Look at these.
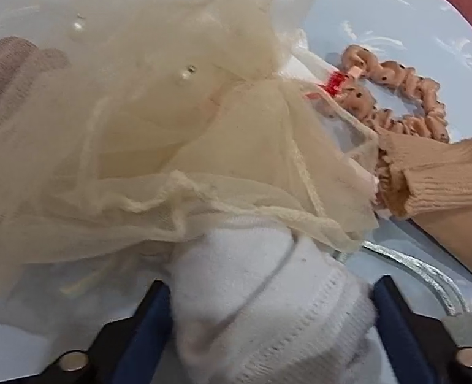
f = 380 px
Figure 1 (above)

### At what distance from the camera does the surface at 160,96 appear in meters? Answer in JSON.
{"result_m": 0.092}

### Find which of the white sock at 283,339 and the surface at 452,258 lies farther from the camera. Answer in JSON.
{"result": "surface at 452,258"}

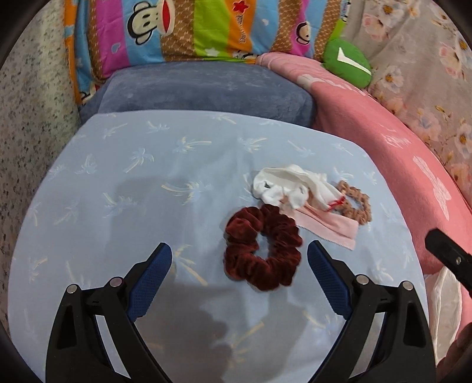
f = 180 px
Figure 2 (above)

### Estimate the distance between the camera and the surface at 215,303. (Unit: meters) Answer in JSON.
{"result_m": 0.135}

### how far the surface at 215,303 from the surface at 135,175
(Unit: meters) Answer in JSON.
{"result_m": 0.178}

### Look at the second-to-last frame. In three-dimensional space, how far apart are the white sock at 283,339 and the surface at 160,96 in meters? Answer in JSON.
{"result_m": 0.068}

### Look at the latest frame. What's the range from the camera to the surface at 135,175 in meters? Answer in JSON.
{"result_m": 0.204}

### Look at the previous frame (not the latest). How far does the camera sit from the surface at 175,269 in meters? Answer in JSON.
{"result_m": 0.102}

